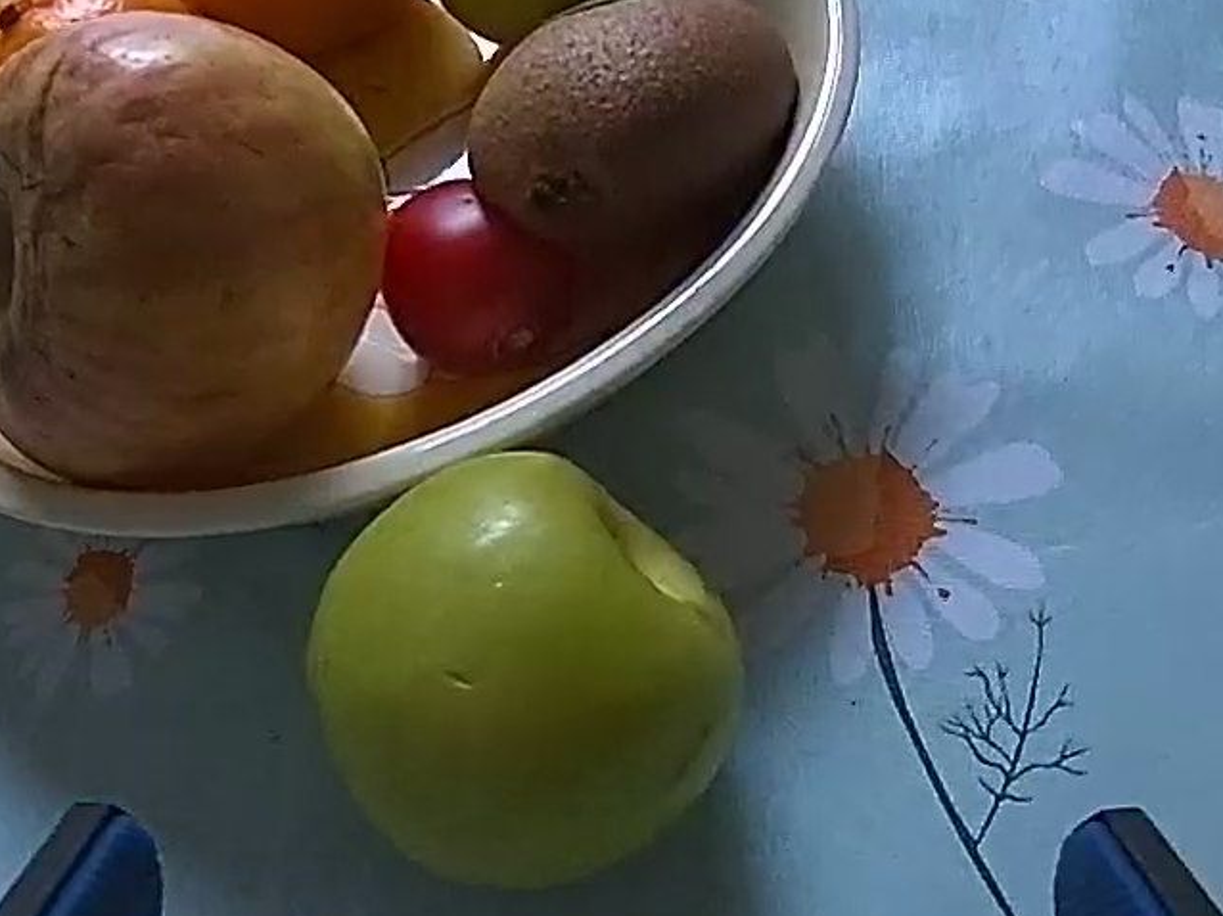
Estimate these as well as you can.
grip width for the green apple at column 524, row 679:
0.049 m.
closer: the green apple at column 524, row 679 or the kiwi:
The green apple.
